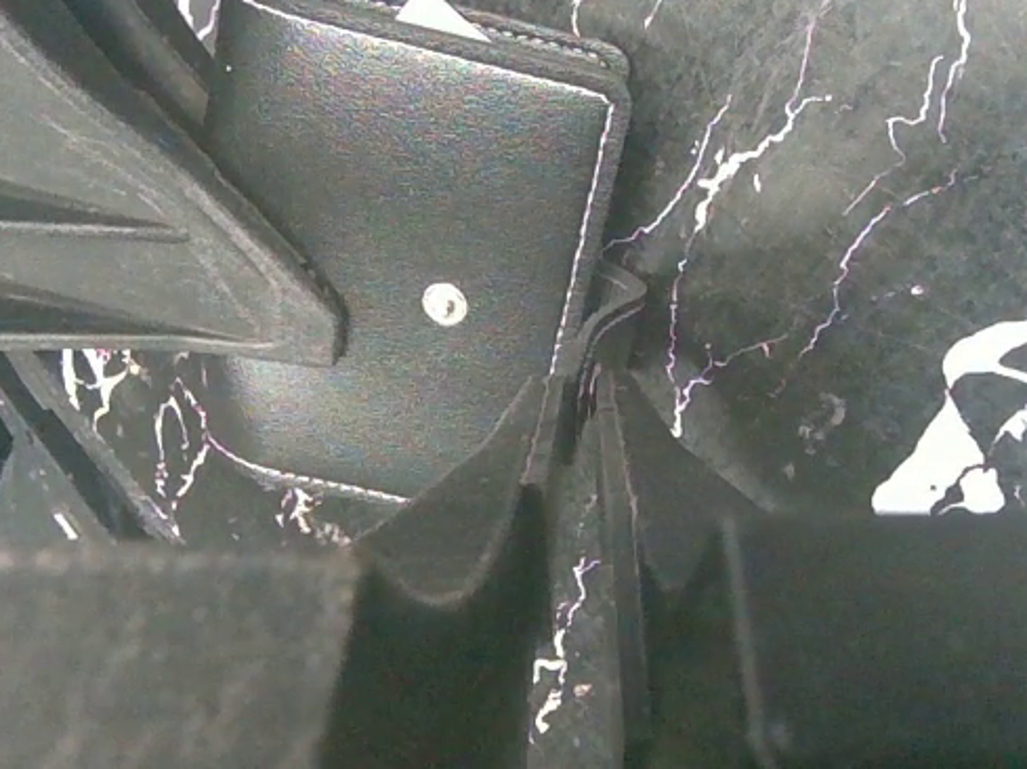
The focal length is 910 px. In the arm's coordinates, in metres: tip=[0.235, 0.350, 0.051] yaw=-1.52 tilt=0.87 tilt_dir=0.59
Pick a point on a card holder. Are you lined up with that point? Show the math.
Card holder: pixel (414, 139)
Going straight down, the gripper lands at: (673, 346)
Error right in the picture ≈ -0.029 m
Error up in the picture ≈ 0.042 m
Picture right, in the arm's axes = (cos(yaw), sin(yaw)) = (cos(-1.52), sin(-1.52)) = (0.051, -0.999)
Picture up, in the arm's axes = (-sin(yaw), cos(yaw)) = (0.999, 0.051)
Move = error right × picture right + error up × picture up = -0.029 × (0.051, -0.999) + 0.042 × (0.999, 0.051) = (0.040, 0.031) m
New position = tip + move = (0.235, 0.350) + (0.040, 0.031) = (0.275, 0.381) m
Distance to move = √(0.040² + 0.031²) = 0.051 m
Lined up (within 0.02 m)? 0.051 ≥ 0.02, so no
